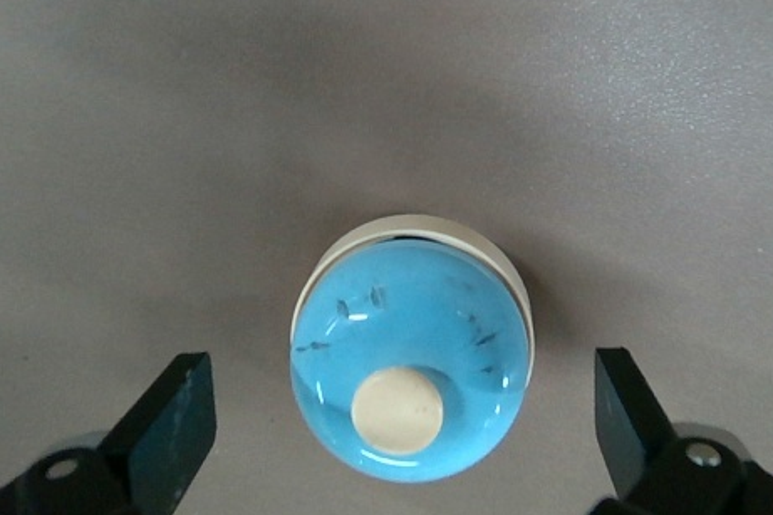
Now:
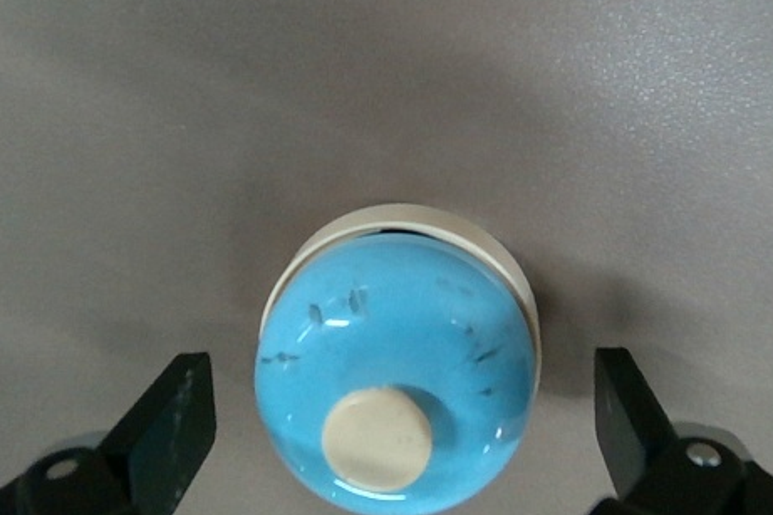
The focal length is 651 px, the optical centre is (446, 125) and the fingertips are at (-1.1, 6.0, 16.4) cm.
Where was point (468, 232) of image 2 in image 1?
[469, 237]
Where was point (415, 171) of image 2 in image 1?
[420, 183]
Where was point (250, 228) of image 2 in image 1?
[275, 228]
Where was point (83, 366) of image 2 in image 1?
[127, 353]
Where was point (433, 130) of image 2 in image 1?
[436, 149]
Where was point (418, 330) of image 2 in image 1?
[429, 320]
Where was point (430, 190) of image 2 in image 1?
[434, 199]
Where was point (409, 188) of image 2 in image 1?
[416, 198]
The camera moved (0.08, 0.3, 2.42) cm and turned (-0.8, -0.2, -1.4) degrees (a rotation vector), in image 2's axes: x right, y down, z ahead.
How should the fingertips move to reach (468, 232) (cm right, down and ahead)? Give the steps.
Match in image 1: (469, 237)
Lens distortion: small
With the camera's turn undone = (469, 237) rotated by (0.8, 0.2, 1.4) degrees = (469, 228)
Shift in y = 228 - 232 = -4 px, too small to triangulate
Depth by eye ~ 14.5 cm
Right of the camera = (x - centre x) * depth / focal length = (468 - 446) * 14.5 / 651 = 0.5 cm
Down from the camera = (y - centre y) * depth / focal length = (232 - 125) * 14.5 / 651 = 2.4 cm
From the fingertips = (right, down, depth) - fingertips = (0.5, 2.4, 14.5) - (-1.1, 6.0, 16.4) = (1.6, -3.6, -1.9) cm
If I closed now, would that point be between the fingertips? no
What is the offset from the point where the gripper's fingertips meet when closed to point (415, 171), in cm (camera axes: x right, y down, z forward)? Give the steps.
Match in image 1: (420, 183)
Lens distortion: small
With the camera's turn undone = (420, 183) rotated by (0.8, 0.2, 1.4) degrees = (421, 173)
Shift in x = 421 - 415 = 6 px, too small to triangulate
Depth by eye ~ 14.8 cm
Right of the camera = (x - centre x) * depth / focal length = (415 - 446) * 14.8 / 651 = -0.7 cm
Down from the camera = (y - centre y) * depth / focal length = (171 - 125) * 14.8 / 651 = 1.0 cm
From the fingertips = (right, down, depth) - fingertips = (-0.7, 1.0, 14.8) - (-1.1, 6.0, 16.4) = (0.4, -5.0, -1.6) cm
If I closed now, would that point be between the fingertips? no
